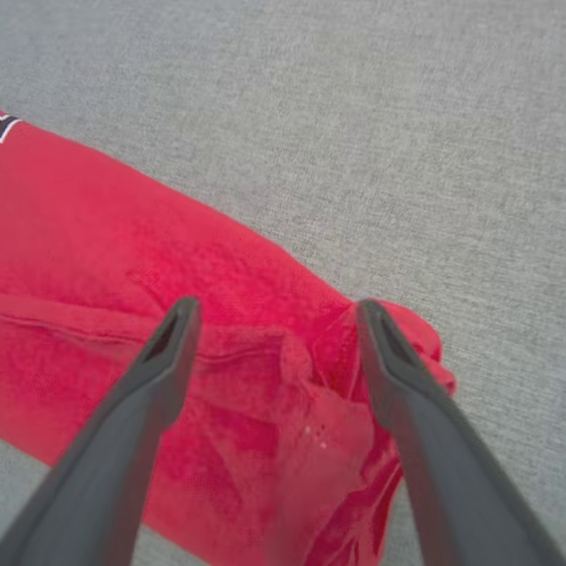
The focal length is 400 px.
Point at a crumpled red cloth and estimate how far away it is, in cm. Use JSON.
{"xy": [70, 241], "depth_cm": 17.6}
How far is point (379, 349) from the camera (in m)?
0.086
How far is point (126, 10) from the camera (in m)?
0.236
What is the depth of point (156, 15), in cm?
22.9
